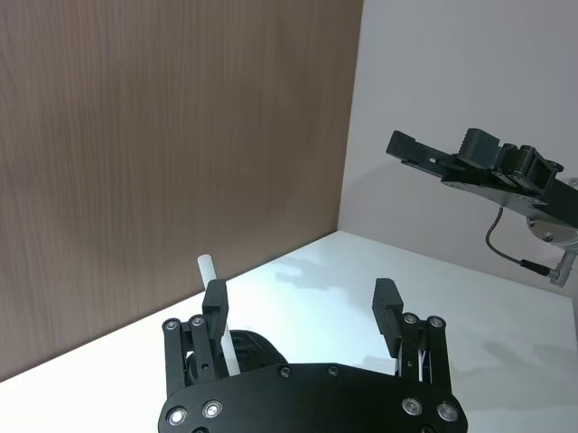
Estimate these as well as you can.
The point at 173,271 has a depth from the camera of 0.526 meters.
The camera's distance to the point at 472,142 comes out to 0.207 meters.
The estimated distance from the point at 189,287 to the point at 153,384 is 0.189 meters.
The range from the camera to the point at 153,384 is 0.387 meters.
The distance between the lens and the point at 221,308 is 0.167 meters.
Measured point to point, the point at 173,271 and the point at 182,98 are 0.247 meters apart.
